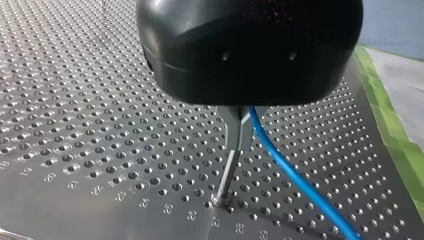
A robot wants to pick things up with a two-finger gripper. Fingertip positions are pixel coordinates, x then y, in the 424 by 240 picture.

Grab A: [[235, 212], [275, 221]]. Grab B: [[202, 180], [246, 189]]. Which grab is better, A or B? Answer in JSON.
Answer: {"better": "B", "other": "misses"}

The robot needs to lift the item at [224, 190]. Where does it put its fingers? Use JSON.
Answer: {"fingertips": [[208, 178], [241, 189]]}

